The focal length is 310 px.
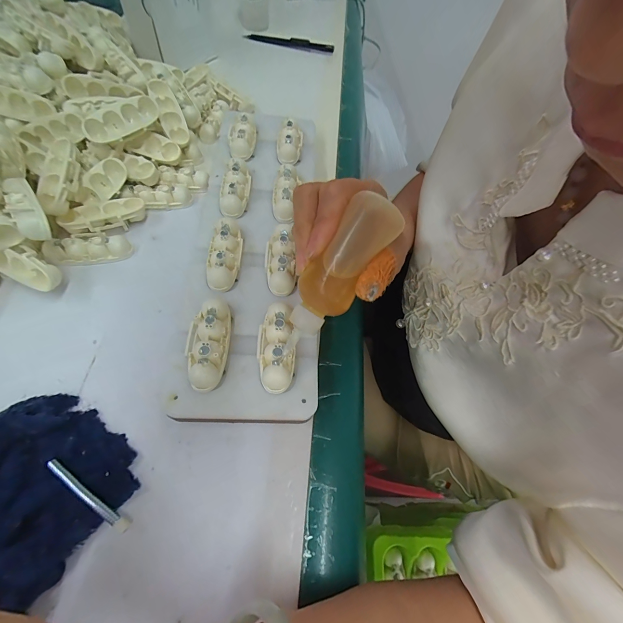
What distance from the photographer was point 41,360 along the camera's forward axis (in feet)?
0.710

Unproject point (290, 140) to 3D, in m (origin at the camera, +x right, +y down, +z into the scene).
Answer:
(-0.021, -0.166, 0.299)

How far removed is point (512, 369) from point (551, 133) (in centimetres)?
15.5

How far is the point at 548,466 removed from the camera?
0.183 metres

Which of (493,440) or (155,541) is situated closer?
(155,541)

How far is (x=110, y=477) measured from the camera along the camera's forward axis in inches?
7.09

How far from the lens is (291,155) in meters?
0.299

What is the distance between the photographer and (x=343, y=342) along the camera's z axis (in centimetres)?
24.1

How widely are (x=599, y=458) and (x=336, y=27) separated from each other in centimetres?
69.5

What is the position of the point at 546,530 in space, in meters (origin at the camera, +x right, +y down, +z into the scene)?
(0.135, 0.126, 0.178)

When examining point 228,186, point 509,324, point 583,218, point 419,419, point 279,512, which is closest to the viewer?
point 583,218

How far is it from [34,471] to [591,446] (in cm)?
31.8

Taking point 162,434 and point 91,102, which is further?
point 91,102

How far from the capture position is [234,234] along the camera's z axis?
0.251 m

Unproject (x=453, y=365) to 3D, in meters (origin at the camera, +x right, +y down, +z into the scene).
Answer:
(0.119, 0.045, 0.258)

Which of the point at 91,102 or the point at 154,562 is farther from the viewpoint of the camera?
the point at 91,102

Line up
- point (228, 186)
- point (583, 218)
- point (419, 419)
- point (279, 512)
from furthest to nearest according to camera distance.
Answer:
point (419, 419) → point (228, 186) → point (279, 512) → point (583, 218)

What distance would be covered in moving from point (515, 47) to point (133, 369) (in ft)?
1.140

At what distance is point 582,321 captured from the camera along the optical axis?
176mm

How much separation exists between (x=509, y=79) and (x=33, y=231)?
1.137ft

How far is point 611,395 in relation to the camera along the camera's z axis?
0.165 meters

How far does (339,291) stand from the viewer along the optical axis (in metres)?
0.177

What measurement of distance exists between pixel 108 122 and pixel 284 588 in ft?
1.178
